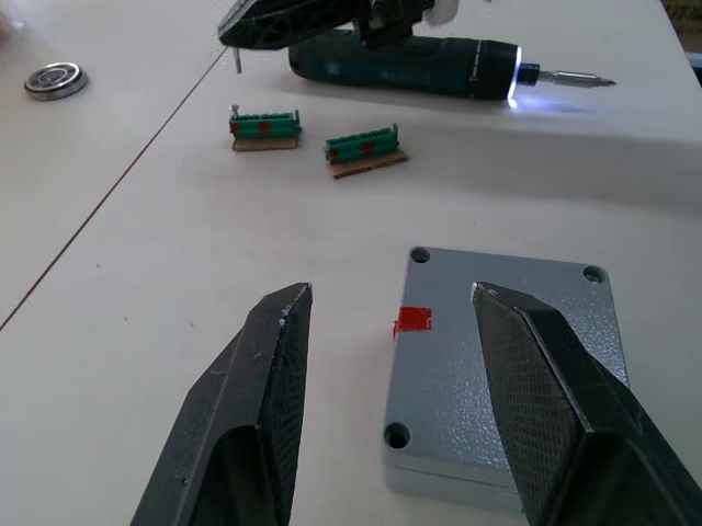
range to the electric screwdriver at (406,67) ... 31.3cm.
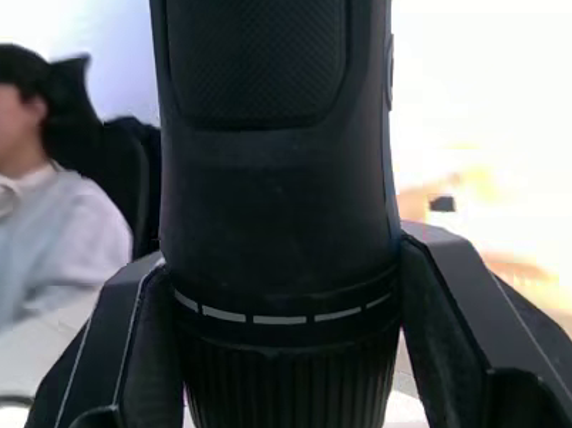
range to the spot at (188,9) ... 6.7cm.
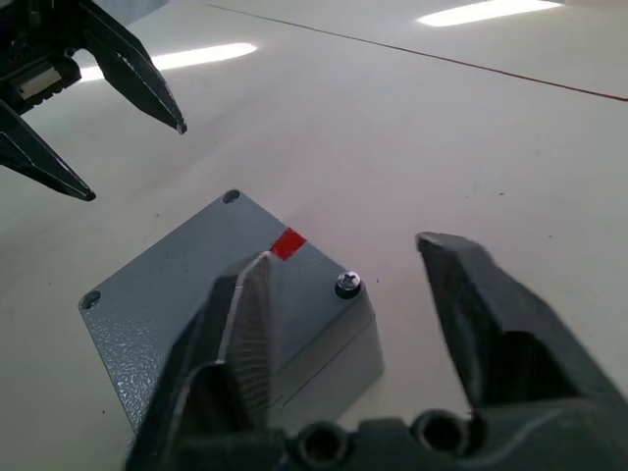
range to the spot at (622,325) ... 13.3cm.
